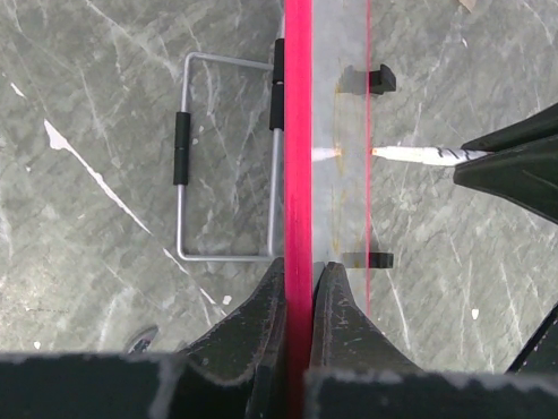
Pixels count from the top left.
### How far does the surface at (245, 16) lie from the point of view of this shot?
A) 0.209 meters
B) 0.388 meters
B)

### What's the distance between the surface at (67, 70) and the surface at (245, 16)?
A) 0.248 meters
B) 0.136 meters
B)

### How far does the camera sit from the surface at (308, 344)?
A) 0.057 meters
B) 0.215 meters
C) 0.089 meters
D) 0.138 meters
C)

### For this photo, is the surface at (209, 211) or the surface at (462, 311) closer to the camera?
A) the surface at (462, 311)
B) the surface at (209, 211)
B)

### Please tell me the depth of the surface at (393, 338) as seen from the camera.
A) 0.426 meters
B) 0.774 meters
A)

